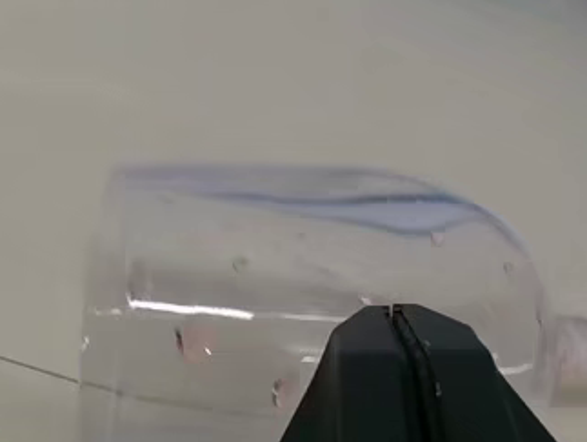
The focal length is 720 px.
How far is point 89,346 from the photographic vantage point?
15.4cm

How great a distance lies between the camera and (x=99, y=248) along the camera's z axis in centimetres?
16.9

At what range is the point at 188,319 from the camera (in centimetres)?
15.6

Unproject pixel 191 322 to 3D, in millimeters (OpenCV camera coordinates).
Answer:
(-22, 22, 155)

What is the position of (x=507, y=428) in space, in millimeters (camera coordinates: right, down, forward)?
(20, 20, 66)

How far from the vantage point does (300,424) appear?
2.77 inches

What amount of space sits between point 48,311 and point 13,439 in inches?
1.14

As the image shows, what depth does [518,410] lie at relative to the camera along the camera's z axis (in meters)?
0.069

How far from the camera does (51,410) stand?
0.143 metres

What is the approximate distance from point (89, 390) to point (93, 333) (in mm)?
13

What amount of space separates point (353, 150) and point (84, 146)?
0.083m

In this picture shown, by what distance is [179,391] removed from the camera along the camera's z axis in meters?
0.152

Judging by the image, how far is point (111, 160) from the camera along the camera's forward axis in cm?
18.7

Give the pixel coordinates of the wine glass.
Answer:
[295,337]
